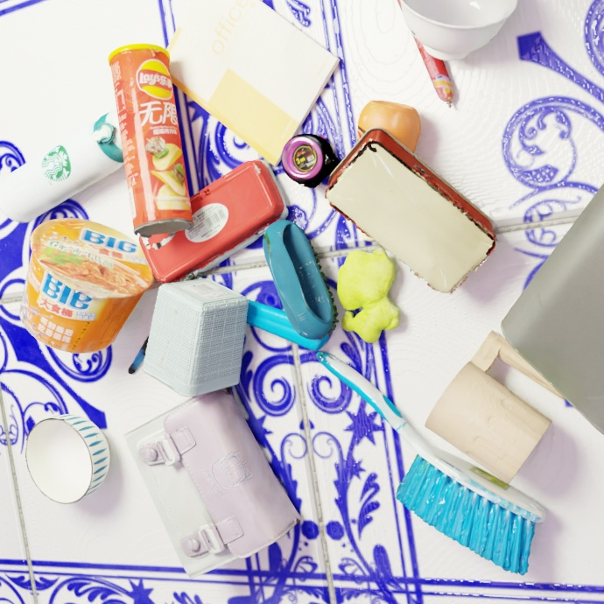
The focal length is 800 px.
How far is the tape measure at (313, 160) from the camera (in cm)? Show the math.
Edge pixels: (287, 175), (328, 141)
Actual size: about 6.0 cm
Size in pixels = sqrt((328 - 287)^2 + (175 - 141)^2) = 53 px
Distance = focal length * actual size / size in pixels = 800 * 6.0 / 53 = 90.6 cm
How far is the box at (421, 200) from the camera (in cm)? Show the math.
Edge pixels: (345, 157), (477, 268)
Actual size: about 17.3 cm
Size in pixels = sqrt((477 - 345)^2 + (268 - 157)^2) = 172 px
Distance = focal length * actual size / size in pixels = 800 * 17.3 / 172 = 80.5 cm
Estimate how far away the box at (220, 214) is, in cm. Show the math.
Edge pixels: (149, 265), (277, 183)
Actual size: about 18.3 cm
Size in pixels = sqrt((277 - 149)^2 + (265 - 183)^2) = 152 px
Distance = focal length * actual size / size in pixels = 800 * 18.3 / 152 = 96.3 cm
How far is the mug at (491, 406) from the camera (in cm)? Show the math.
Edge pixels: (527, 363), (462, 453)
Actual size: about 11.4 cm
Size in pixels = sqrt((527 - 462)^2 + (453 - 363)^2) = 111 px
Distance = focal length * actual size / size in pixels = 800 * 11.4 / 111 = 82.2 cm
